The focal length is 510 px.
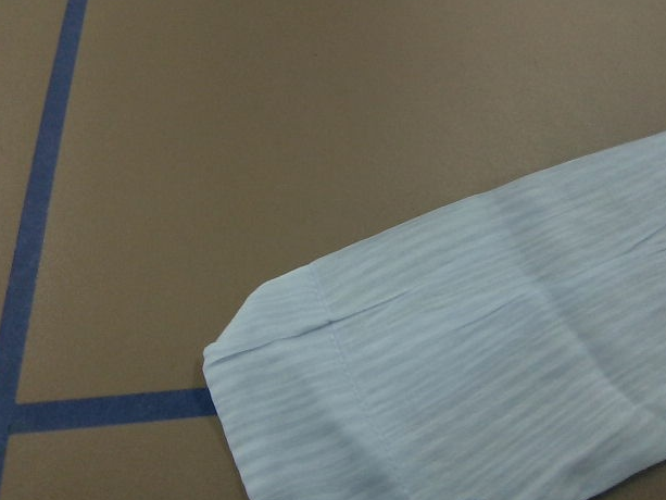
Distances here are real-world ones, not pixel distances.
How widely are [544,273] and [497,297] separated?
1.01 inches

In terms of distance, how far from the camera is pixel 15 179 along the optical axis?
0.213m

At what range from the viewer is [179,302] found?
0.634 feet

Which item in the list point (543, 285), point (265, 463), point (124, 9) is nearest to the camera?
point (265, 463)

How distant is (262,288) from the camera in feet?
0.652

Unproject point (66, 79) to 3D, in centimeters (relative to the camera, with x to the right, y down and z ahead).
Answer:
(-12.7, -8.1, 24.2)

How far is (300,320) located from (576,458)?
11.0 cm

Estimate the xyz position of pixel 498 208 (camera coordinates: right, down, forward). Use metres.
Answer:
(0.074, -0.019, 0.227)

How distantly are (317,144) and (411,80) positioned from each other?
6.6 cm

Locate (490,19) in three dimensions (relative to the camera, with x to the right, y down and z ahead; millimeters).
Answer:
(91, -134, 293)

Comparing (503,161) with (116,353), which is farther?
(503,161)

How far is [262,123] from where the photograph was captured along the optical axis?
23.9 centimetres

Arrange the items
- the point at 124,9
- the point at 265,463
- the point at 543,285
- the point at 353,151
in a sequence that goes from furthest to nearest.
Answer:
1. the point at 124,9
2. the point at 353,151
3. the point at 543,285
4. the point at 265,463

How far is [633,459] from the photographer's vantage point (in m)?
0.180

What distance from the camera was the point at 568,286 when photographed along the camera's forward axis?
0.211m

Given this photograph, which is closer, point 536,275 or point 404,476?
point 404,476

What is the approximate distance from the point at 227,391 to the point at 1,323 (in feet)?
0.285

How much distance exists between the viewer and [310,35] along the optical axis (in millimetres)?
272

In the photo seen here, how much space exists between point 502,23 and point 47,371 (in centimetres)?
28.8

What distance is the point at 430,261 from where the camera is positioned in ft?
0.692

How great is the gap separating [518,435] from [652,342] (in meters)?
0.072

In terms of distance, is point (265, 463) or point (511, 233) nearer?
point (265, 463)

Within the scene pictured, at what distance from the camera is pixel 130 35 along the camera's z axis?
0.851ft
